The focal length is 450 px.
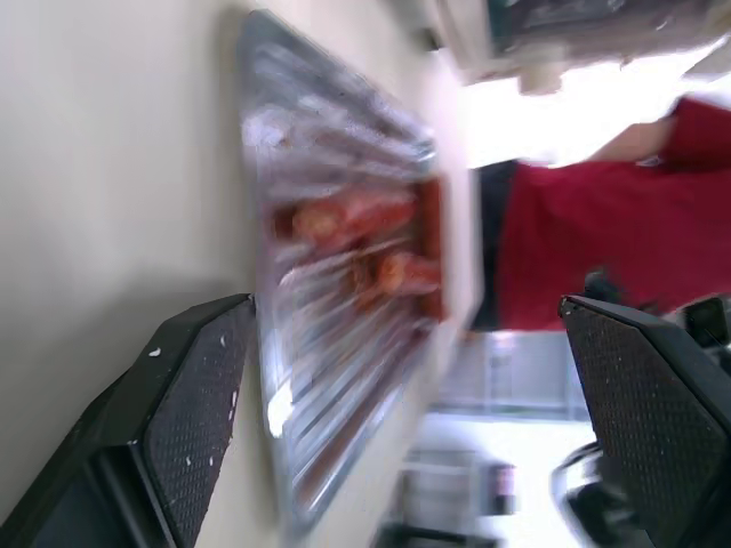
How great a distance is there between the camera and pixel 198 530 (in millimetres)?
70

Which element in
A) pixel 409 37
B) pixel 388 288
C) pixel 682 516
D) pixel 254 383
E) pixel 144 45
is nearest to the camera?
pixel 682 516

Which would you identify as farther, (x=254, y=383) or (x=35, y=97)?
(x=254, y=383)

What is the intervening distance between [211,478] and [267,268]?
0.174ft

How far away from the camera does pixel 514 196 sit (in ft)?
2.796

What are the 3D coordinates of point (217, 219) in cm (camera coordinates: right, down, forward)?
(-3.3, -1.3, 10.0)

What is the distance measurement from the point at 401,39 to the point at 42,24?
0.241 meters

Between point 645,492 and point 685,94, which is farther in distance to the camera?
point 685,94

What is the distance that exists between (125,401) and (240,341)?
0.102 ft

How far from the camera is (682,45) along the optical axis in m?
0.302

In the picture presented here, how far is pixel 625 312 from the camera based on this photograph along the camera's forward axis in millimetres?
82

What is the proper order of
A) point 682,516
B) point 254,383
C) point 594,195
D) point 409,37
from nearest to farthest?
1. point 682,516
2. point 254,383
3. point 409,37
4. point 594,195

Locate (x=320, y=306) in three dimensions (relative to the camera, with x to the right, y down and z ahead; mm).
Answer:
(-15, 10, 154)

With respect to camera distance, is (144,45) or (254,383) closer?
(144,45)

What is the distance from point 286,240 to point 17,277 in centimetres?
6.9

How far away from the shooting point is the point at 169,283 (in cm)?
8.6

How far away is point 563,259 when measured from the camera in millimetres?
836

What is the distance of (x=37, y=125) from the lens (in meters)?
0.065

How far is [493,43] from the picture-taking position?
0.308 meters

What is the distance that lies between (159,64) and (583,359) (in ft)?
0.339

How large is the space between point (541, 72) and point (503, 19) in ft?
0.188

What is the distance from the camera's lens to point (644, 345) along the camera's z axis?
0.072 metres

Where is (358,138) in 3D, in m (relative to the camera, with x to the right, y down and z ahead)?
(-0.003, -0.056, 0.184)
